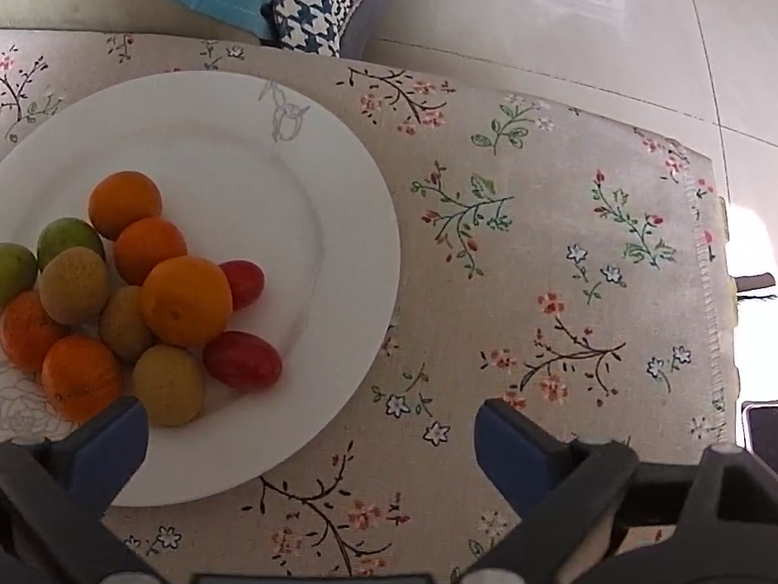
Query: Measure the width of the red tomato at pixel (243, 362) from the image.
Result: It's about 2.9 centimetres across.
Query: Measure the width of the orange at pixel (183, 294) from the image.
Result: Around 3.3 centimetres, I'd say.
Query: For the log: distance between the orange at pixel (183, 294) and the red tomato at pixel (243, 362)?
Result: About 3.2 centimetres.
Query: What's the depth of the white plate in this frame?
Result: That's 27.2 centimetres.
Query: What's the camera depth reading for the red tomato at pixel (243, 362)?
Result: That's 21.6 centimetres.
